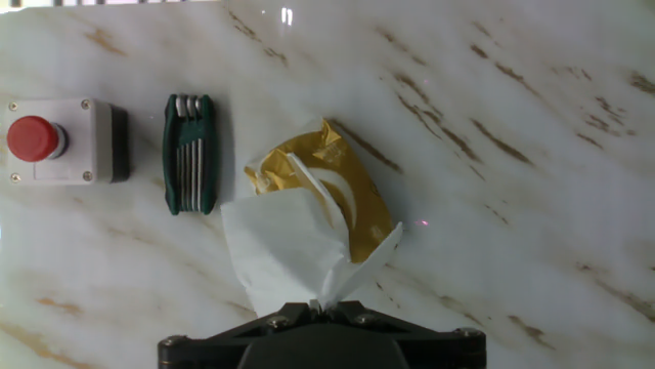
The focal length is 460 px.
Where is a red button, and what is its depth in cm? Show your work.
Position in the image: (33, 138)
Edges: (15, 121), (48, 155)
Span in pixels = √((48 - 15)² + (155 - 121)²) = 47 px
Physical span ≈ 3.4 cm
Depth = focal length · physical span / span in pixels = 460 · 3.4 / 47 = 33.3 cm
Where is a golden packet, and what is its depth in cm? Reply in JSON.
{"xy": [323, 152], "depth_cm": 39.8}
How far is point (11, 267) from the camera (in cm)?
43.6
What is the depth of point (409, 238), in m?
0.45
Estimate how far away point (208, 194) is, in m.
0.42
